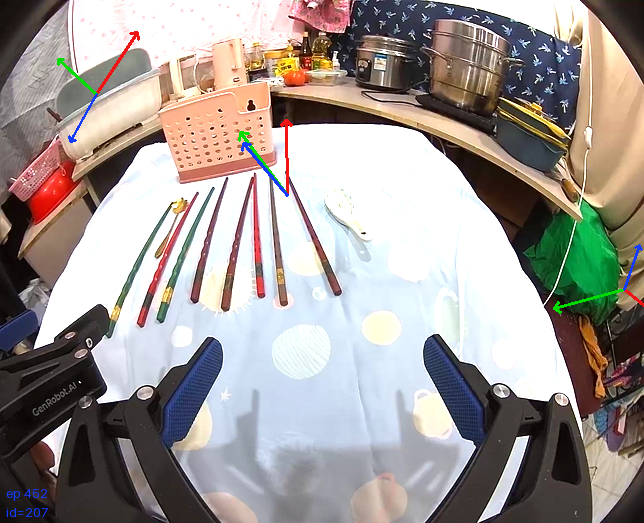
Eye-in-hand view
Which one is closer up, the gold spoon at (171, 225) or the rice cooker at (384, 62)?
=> gold spoon
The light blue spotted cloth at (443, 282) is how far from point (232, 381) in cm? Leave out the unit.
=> 21.9
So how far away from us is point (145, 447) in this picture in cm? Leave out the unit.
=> 4.0
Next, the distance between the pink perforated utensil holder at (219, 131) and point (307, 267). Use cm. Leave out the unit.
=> 27.1
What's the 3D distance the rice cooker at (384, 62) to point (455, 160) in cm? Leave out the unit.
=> 52.4
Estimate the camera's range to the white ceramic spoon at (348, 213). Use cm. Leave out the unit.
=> 30.4
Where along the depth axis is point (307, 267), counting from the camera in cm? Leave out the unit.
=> 25.5
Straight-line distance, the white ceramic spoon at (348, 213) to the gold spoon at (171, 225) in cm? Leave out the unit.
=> 24.7
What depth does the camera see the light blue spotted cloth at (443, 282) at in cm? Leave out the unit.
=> 23.7
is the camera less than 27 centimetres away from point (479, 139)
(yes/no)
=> No.
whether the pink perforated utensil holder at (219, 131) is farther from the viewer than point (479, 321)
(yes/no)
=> Yes.
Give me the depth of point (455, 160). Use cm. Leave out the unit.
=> 59.9
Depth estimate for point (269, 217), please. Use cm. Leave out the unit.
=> 30.6
